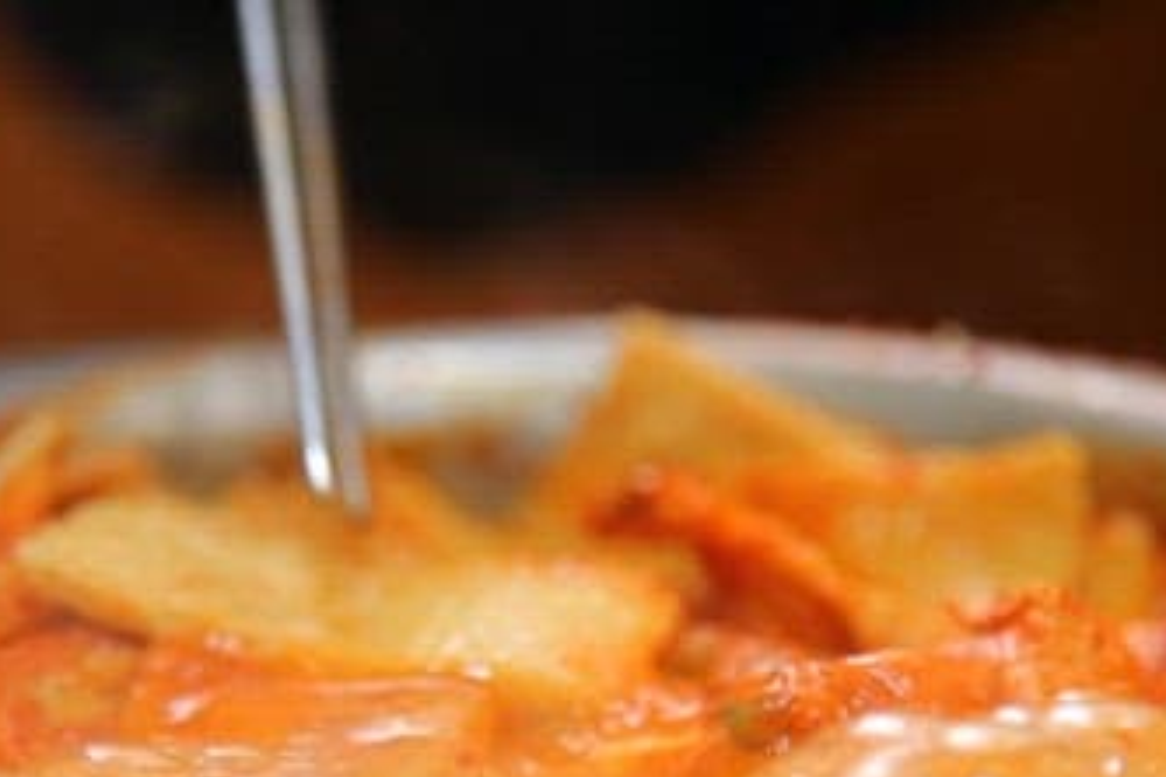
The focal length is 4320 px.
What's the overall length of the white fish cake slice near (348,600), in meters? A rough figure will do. 0.06 m
